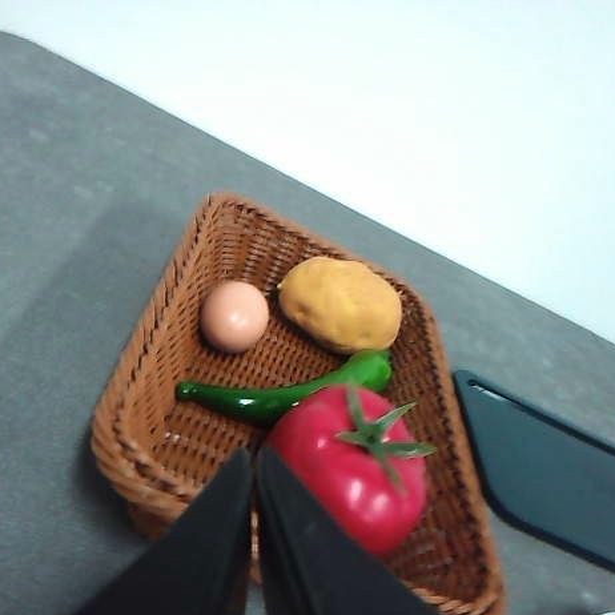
To place a caption next to the round red tomato at (350, 469) inside the gap between the round red tomato at (350, 469) and the gripper, should it sit to the right or left of the round red tomato at (350, 469)?
A) left
B) right
A

On a round trip from its current spot to the round red tomato at (350, 469) and back, does the gripper's outbound leg head left in the camera view?
A) yes
B) no
B

